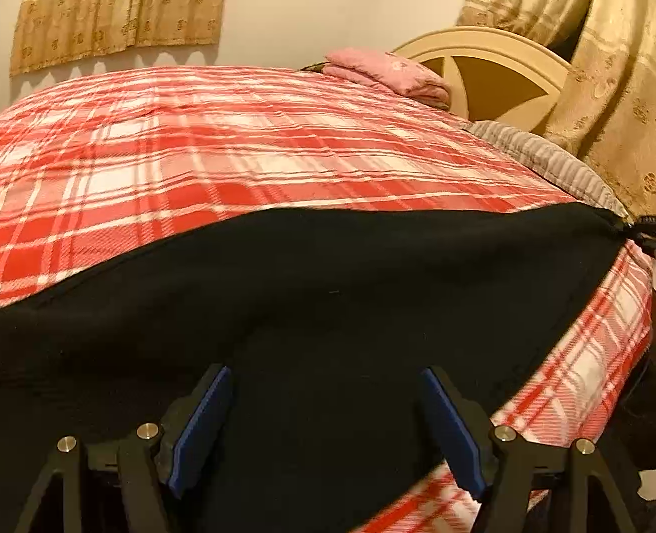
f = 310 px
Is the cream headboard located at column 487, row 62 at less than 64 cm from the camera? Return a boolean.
false

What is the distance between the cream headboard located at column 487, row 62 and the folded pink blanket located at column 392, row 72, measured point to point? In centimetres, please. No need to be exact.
49 cm

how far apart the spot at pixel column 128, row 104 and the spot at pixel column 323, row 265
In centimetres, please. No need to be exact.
51 cm

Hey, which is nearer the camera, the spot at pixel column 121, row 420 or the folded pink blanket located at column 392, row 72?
the spot at pixel column 121, row 420

